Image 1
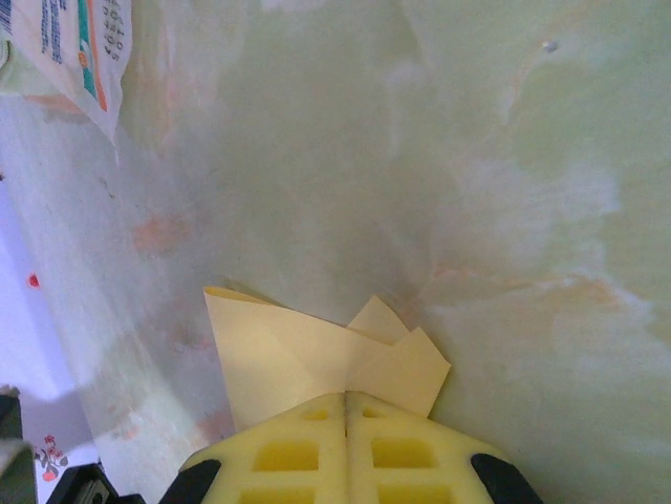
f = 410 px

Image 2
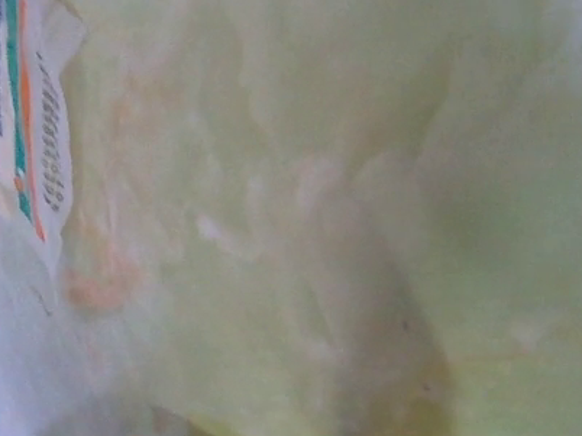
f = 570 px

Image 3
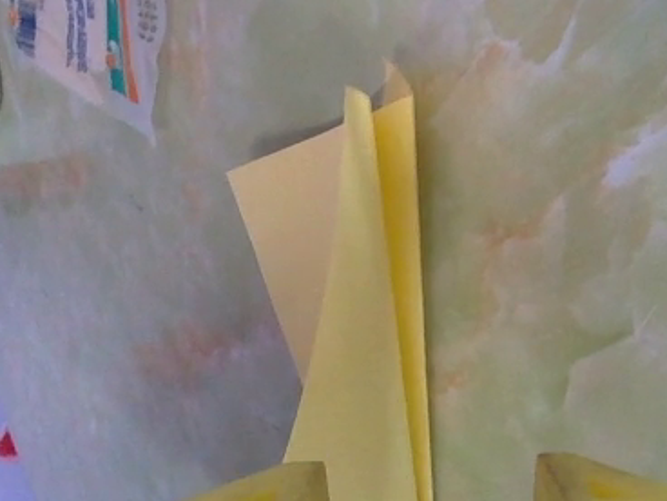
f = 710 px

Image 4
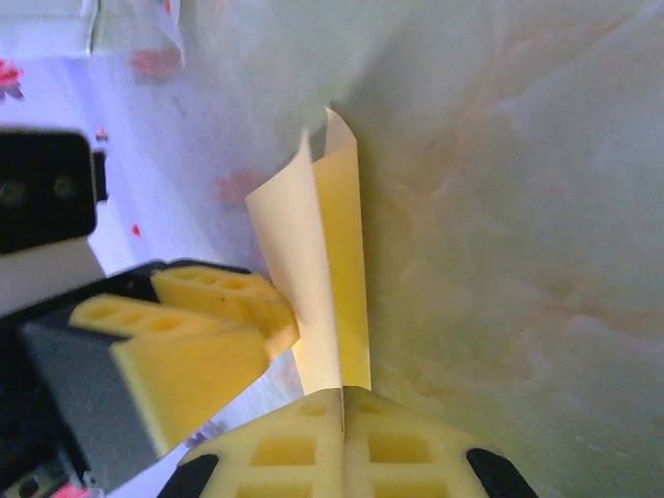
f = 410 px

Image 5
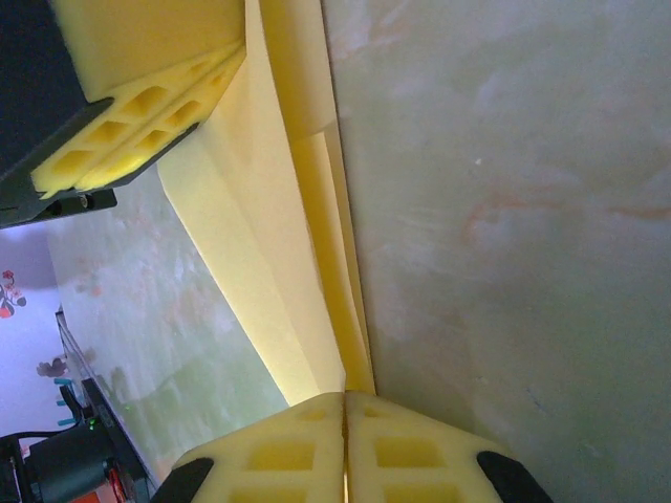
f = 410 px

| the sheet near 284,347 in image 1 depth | 10.6 centimeters |
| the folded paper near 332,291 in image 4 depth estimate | 10.8 centimeters |
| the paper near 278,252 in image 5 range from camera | 10.4 centimeters |
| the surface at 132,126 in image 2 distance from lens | 12.9 centimeters |
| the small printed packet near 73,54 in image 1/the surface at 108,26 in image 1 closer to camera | The surface at 108,26 in image 1 |
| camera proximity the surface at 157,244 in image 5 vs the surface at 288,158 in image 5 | The surface at 288,158 in image 5 |
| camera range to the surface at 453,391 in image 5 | 7.5 centimeters |
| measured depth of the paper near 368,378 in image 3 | 17.4 centimeters |
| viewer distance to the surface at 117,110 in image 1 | 14.0 centimeters |
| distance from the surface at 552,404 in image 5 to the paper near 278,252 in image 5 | 6.8 centimeters |
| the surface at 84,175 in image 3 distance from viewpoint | 34.6 centimeters |
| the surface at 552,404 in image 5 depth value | 6.1 centimeters |
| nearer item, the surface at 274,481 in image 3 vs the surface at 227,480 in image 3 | The surface at 274,481 in image 3 |
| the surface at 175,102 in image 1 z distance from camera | 11.9 centimeters |
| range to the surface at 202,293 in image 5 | 15.6 centimeters |
